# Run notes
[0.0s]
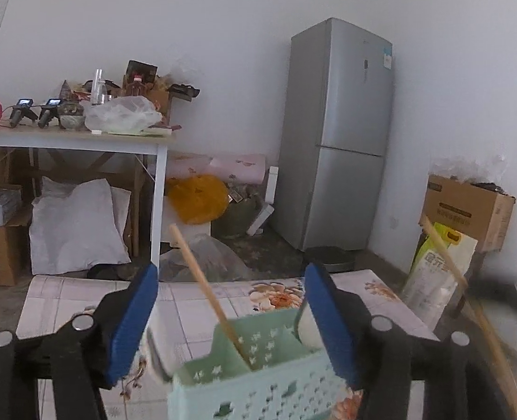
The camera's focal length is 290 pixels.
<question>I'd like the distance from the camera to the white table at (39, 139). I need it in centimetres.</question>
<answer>73.8 cm, roughly.</answer>
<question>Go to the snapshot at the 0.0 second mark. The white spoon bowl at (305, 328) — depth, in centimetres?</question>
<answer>Around 23.4 cm.</answer>
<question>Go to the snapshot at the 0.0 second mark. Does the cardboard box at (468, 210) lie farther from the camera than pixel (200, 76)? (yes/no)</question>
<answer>no</answer>
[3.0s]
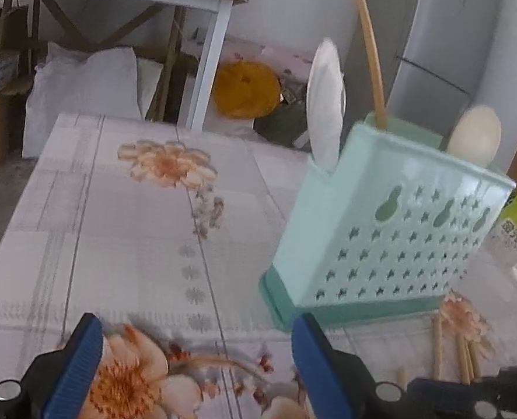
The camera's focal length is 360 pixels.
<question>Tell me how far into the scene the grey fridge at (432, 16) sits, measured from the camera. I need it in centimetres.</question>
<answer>The grey fridge at (432, 16) sits about 155.9 cm away.</answer>
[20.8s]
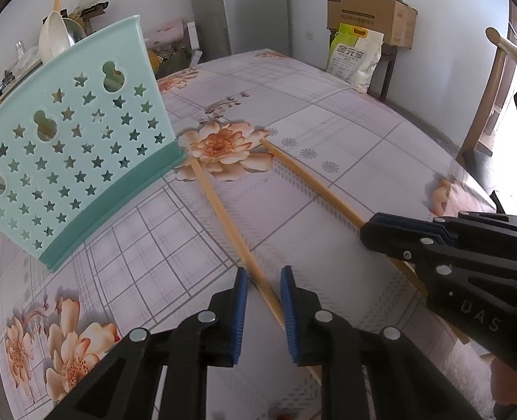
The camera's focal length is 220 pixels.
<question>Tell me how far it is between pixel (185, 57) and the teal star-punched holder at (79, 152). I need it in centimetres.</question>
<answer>Roughly 198.1 cm.</answer>
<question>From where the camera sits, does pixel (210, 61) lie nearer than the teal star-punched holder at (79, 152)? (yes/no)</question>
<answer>no</answer>
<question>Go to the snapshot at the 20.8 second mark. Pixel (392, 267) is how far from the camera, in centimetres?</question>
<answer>It's roughly 12.3 cm from the lens.</answer>
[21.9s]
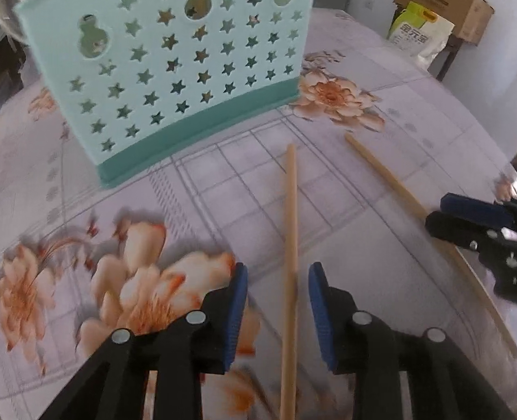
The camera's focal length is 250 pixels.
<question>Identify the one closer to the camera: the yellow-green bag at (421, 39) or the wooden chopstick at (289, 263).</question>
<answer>The wooden chopstick is nearer the lens.</answer>
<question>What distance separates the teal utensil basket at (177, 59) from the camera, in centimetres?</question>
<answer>Its depth is about 12.7 cm.</answer>
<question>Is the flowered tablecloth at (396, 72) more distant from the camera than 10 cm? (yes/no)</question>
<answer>yes</answer>
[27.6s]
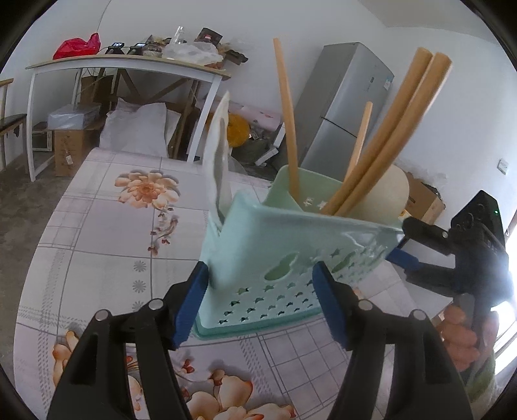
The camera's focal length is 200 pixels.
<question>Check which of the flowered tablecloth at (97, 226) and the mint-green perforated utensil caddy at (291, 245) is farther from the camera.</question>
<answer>The flowered tablecloth, by depth.</answer>
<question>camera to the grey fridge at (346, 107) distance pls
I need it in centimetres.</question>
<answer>Maybe 151.2 cm.</answer>
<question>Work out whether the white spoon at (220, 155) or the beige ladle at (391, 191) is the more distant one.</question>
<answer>My answer is the beige ladle.</answer>
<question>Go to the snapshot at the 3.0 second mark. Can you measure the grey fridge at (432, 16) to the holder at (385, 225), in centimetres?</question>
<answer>It's about 191.7 cm.</answer>
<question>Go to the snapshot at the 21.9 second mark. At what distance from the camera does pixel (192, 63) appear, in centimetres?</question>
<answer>I'd estimate 13.5 cm.</answer>
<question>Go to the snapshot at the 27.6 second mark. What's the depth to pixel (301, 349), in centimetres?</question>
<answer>17.5 cm or so.</answer>
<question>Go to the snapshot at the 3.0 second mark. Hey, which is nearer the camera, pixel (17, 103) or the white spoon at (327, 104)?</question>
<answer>That would be the white spoon at (327, 104).</answer>
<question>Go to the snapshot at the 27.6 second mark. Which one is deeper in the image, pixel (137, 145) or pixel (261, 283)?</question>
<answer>Pixel (137, 145), it's more distant.</answer>
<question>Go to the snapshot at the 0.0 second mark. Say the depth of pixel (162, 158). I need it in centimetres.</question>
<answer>The depth is 89.1 cm.</answer>
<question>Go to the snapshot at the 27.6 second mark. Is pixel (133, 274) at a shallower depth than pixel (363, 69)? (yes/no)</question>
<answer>yes</answer>
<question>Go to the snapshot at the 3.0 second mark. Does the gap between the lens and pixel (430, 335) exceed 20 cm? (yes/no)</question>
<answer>yes</answer>
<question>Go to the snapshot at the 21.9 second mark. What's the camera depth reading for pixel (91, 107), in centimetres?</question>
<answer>It's 11.4 cm away.</answer>
